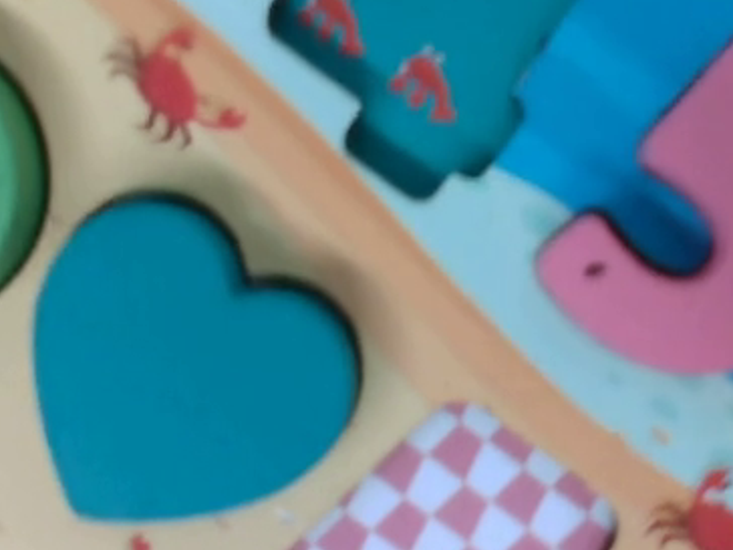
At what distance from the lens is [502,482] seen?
0.143 m

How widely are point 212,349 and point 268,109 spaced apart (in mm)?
28

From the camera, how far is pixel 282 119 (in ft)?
0.448

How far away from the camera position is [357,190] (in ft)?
0.449

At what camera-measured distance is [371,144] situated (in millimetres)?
140

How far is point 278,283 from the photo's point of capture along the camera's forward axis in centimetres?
13.8

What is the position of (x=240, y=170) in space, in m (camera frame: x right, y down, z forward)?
(-0.014, -0.012, 0.137)

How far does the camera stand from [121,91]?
0.137 meters

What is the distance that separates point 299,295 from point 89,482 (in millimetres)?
31

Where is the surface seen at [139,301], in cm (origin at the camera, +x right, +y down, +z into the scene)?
(-2.5, 0.3, 13.2)

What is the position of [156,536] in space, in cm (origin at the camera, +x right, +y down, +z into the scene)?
(-2.4, 3.0, 14.3)

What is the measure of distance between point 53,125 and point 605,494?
75 millimetres

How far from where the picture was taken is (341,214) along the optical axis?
13.7 centimetres

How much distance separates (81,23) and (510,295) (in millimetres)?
57

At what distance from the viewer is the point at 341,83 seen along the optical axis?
5.49 inches

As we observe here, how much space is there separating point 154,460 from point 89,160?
35 millimetres

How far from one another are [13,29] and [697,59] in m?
0.076

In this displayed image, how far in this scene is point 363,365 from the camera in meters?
0.139
